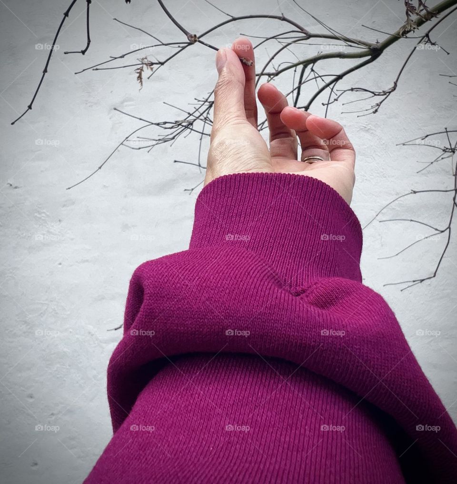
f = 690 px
Looking at this picture, how long is the ribbed knit cuff at (282, 225)?
Answer: Approximately 0.090m.
